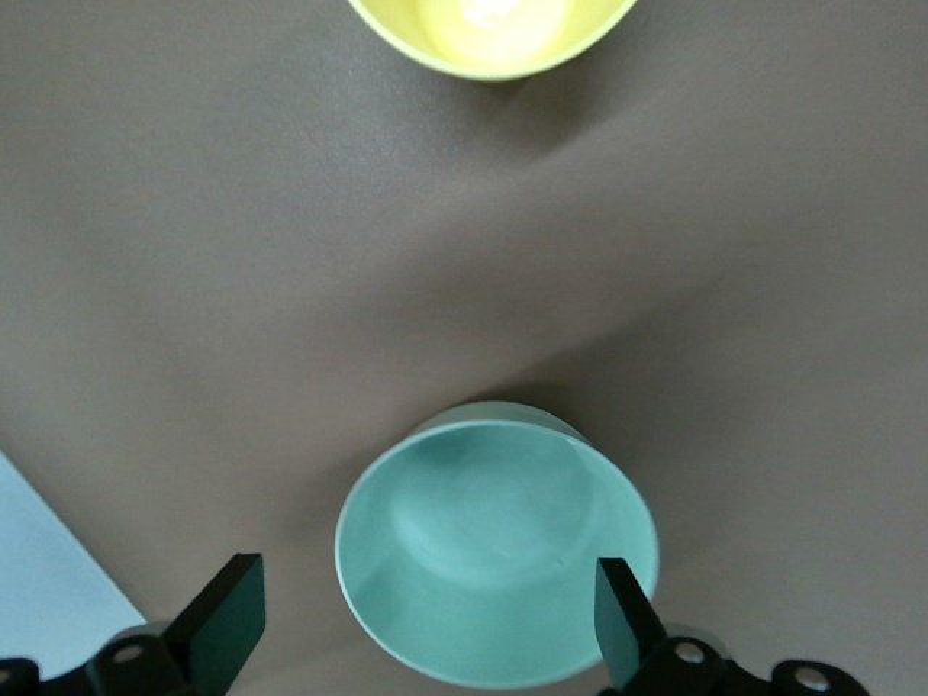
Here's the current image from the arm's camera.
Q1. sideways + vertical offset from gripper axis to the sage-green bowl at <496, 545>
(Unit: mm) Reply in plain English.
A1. To line the gripper up with the sage-green bowl at <496, 545> in its own frame, it should move 23 mm to the right and 36 mm down.

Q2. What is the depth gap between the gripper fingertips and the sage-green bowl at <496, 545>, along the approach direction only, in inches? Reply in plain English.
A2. The axial distance from the jaws to the sage-green bowl at <496, 545> is 3.7 in.

